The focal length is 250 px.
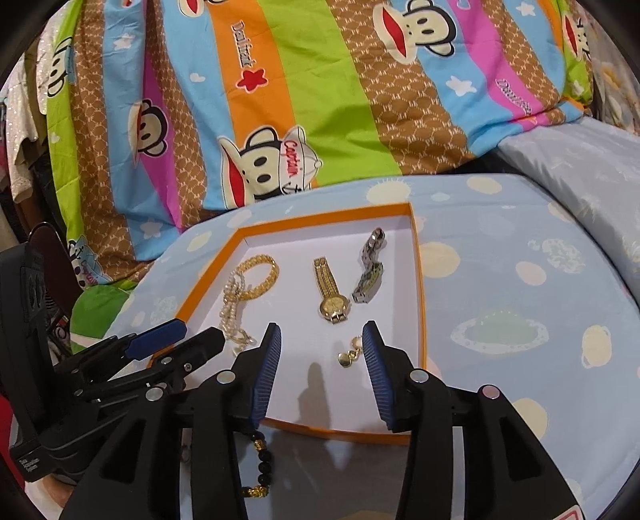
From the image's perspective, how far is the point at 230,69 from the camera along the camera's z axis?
39.1 centimetres

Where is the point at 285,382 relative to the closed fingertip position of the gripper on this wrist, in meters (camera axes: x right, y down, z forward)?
(-0.026, 0.042, 0.029)

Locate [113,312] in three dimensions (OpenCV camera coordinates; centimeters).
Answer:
(-49.1, 10.2, 42.2)

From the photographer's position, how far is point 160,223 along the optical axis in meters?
0.565

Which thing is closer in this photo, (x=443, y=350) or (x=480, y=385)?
(x=480, y=385)

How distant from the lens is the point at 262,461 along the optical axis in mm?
113

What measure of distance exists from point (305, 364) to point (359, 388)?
0.044m

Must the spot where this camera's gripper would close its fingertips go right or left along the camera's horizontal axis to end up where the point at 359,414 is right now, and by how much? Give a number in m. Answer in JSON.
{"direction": "right", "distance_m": 0.021}

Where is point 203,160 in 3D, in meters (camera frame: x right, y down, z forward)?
(-0.280, -0.259, 0.499)

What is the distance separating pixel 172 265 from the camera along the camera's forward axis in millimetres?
359

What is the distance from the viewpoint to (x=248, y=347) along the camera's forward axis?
0.191m

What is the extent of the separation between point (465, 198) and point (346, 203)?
0.155 metres

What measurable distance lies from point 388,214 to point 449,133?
23.5cm

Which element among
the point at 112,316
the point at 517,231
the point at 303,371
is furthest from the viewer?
the point at 112,316

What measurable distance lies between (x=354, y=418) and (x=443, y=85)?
21.65 inches

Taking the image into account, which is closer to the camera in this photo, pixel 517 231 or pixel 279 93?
pixel 517 231

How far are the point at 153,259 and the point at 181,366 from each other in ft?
1.900

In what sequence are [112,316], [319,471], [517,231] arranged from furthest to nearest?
[112,316] → [517,231] → [319,471]

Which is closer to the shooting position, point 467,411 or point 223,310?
point 467,411

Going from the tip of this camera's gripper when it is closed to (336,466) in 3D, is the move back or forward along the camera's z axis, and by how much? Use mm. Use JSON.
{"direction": "back", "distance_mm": 23}

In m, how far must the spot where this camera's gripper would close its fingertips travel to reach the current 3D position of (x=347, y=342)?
0.047

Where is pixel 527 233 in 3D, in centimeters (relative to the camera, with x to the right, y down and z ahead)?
(20.6, -3.6, 18.2)

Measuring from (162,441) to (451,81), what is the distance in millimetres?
605

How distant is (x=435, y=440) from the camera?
0.048 meters

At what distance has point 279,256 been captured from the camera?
27.4 centimetres

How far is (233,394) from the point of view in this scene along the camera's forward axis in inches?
2.75

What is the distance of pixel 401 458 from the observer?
0.100 m
